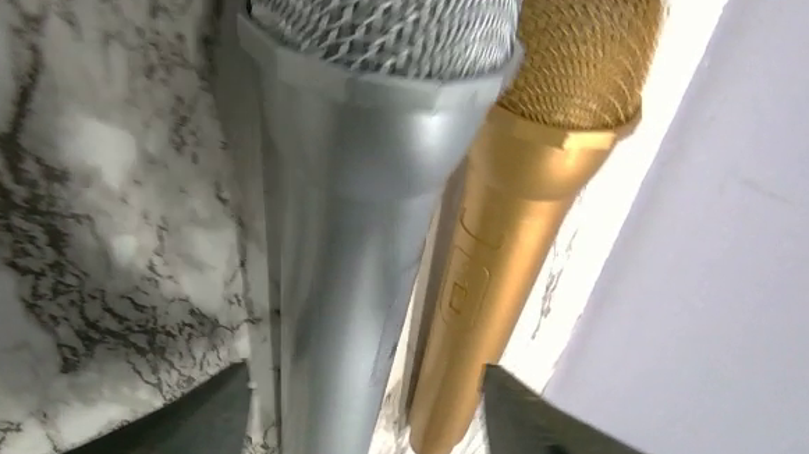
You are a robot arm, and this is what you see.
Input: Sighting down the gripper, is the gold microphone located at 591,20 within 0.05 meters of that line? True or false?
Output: False
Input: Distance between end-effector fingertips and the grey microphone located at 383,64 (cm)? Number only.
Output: 8.8
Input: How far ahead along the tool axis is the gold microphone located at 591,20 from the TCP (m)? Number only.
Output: 0.047
